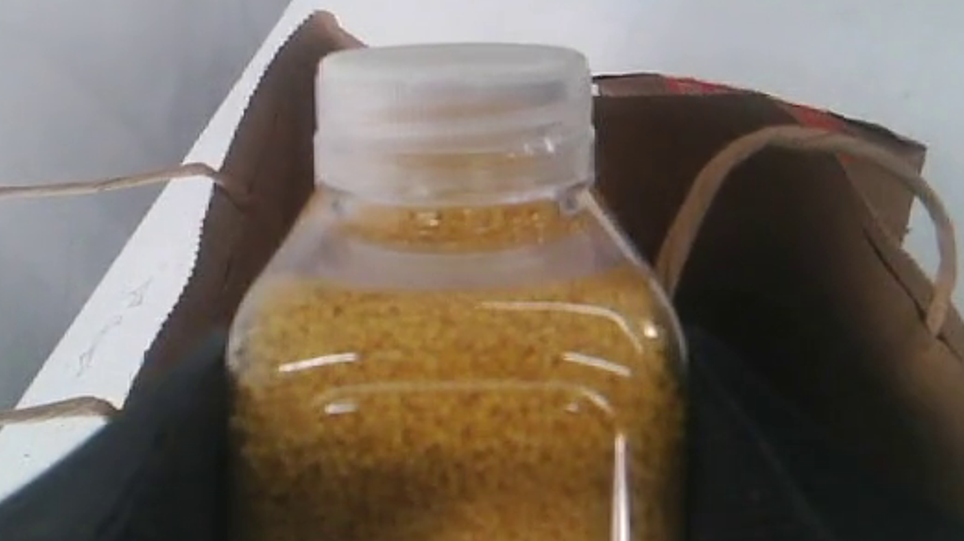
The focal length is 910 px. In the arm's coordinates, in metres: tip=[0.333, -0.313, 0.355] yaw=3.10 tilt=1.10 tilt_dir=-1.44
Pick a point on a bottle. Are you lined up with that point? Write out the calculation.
Bottle: pixel (457, 372)
Going straight down, the gripper lands: below the image
Gap right in the image ≈ 0.009 m
Gap up in the image ≈ -0.013 m (measured parallel to the ground, though from here the point appears above the landing spot)
Image right, in the arm's axes = (cos(yaw), sin(yaw)) = (cos(3.10), sin(3.10)) = (-0.999, 0.042)
Image up, in the arm's axes = (-sin(yaw), cos(yaw)) = (-0.042, -0.999)
Move = gap right × image right + gap up × image up = 0.009 × (-0.999, 0.042) + (-0.013) × (-0.042, -0.999) = (-0.008, 0.013) m
New position = tip + move = (0.333, -0.313) + (-0.008, 0.013) = (0.325, -0.300) m
Distance to move = √((-0.008)² + 0.013²) = 0.015 m
Lined up (within 0.02 m)? 0.015 < 0.02, so yes
